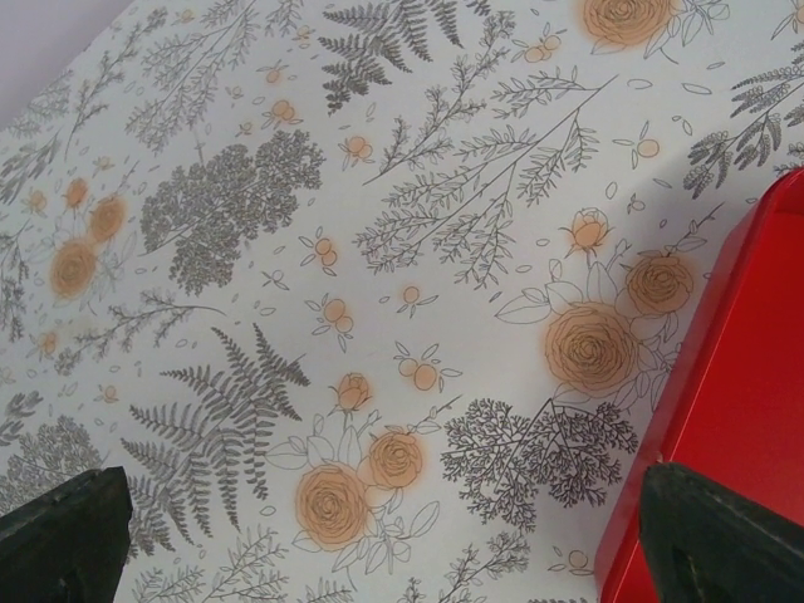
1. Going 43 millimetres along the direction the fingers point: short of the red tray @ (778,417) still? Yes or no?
Yes.
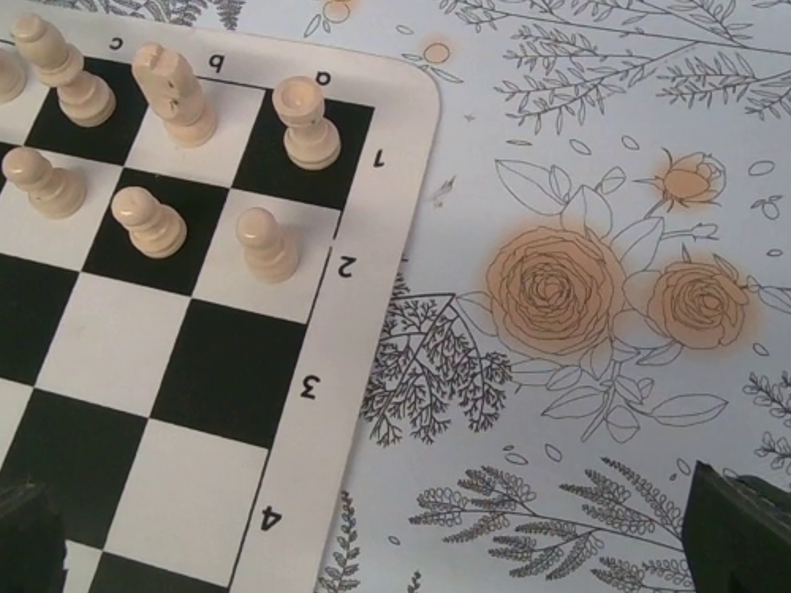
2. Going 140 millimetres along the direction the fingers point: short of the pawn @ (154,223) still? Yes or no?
No.
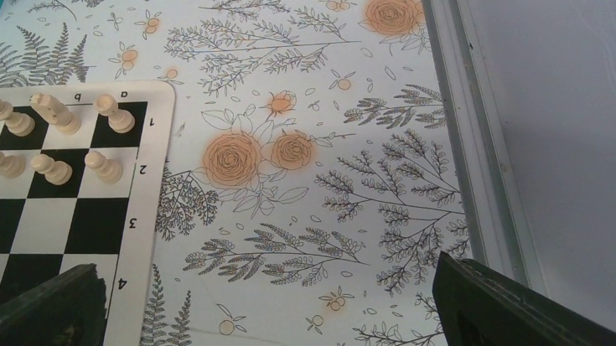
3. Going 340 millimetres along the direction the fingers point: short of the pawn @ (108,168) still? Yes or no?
No.
